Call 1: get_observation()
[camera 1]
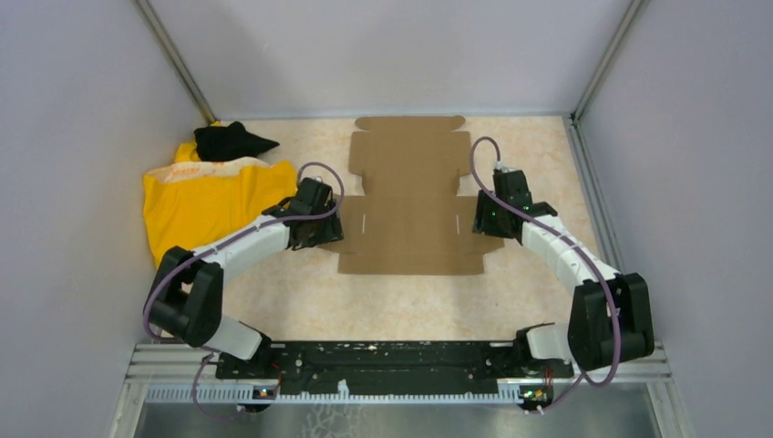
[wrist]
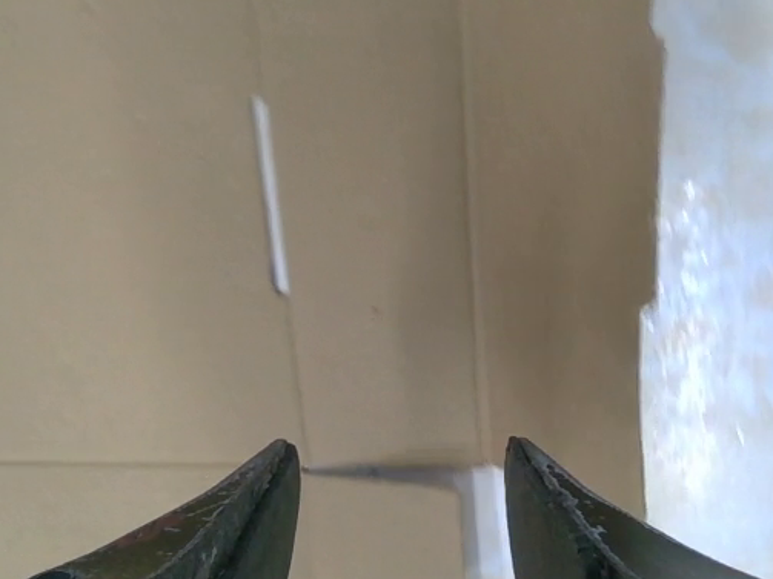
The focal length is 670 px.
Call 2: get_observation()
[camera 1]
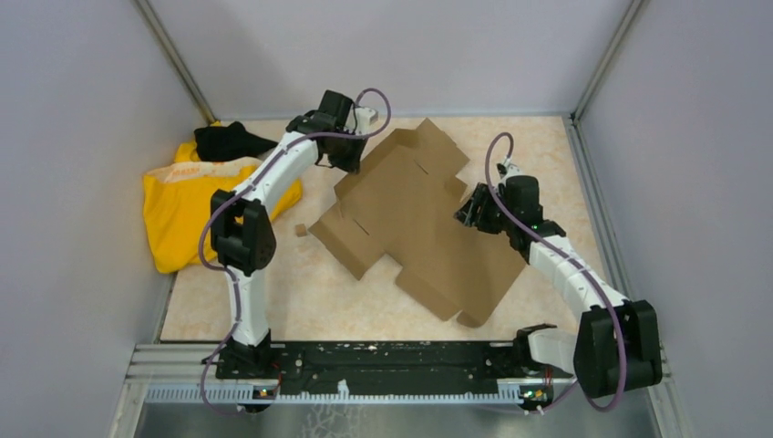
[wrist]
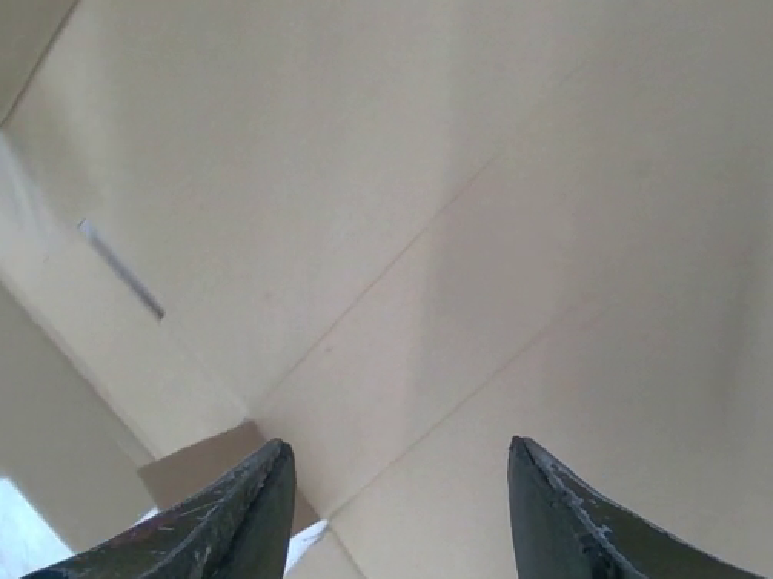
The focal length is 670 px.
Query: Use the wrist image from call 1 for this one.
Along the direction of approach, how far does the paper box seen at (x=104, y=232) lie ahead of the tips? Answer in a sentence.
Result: The forward distance from the fingertips along the gripper's axis to the paper box seen at (x=104, y=232) is 0.095 m.
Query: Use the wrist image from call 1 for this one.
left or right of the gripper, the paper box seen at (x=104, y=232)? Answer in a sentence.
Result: Horizontally, the paper box seen at (x=104, y=232) is offset from the gripper to the left.
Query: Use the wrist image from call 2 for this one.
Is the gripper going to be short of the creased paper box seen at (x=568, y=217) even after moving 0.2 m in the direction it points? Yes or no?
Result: no
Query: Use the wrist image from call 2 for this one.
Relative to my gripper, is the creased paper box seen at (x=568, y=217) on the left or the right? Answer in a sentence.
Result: To grasp the creased paper box seen at (x=568, y=217), the jaws have to slide right.
